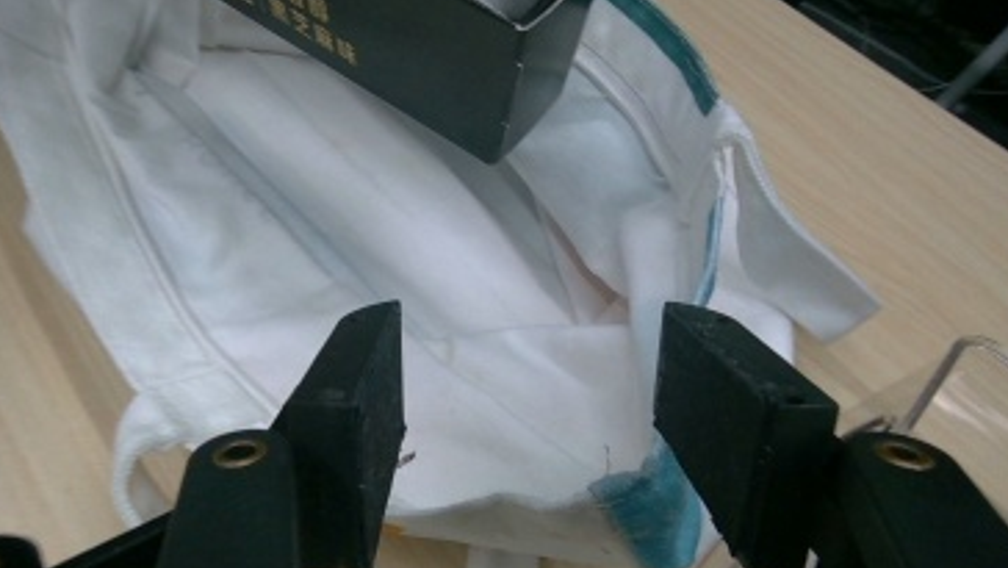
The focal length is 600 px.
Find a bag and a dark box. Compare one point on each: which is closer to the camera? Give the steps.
Bag: at (253, 206), depth ~ 23.3 cm
Dark box: at (455, 45), depth ~ 14.4 cm
Depths: 14.4 < 23.3
Closer to the camera: dark box
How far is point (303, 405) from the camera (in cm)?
7.1
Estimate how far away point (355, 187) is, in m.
0.27
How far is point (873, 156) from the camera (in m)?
0.34
